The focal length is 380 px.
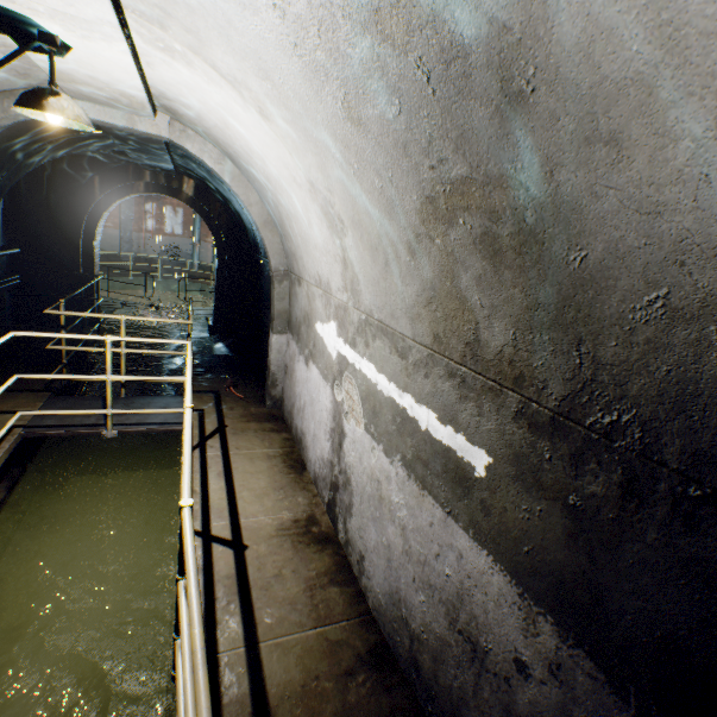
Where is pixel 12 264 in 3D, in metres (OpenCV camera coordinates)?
(-7.46, -2.03, 8.17)

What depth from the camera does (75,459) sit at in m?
5.72

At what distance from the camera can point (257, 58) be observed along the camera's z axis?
6.58ft

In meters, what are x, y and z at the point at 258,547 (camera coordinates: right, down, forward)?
(-0.91, 1.72, 3.48)

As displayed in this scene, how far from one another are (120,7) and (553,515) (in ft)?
11.7

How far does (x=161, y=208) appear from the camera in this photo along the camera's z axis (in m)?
23.3

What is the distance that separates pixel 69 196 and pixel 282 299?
8194 mm

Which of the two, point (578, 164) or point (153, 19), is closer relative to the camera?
point (578, 164)

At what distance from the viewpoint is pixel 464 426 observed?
2083 mm

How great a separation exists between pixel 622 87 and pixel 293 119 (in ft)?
6.50

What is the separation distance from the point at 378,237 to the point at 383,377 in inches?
41.4

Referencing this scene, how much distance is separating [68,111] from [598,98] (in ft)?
10.6

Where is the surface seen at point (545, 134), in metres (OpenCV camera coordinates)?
(0.53, -0.64, 1.08)

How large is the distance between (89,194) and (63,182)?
0.57 meters

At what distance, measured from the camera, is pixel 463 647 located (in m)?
2.15

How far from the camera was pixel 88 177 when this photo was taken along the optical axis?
950 cm

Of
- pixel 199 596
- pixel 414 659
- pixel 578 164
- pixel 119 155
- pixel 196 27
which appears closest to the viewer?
pixel 578 164

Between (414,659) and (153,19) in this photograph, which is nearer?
(153,19)

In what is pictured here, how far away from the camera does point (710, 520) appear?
3.79 feet

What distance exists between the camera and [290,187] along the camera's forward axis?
3.51 meters

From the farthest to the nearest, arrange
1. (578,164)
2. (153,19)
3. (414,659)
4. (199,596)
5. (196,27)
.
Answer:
(414,659)
(153,19)
(196,27)
(199,596)
(578,164)

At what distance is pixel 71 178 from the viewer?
9448 mm

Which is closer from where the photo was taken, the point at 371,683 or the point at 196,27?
the point at 196,27
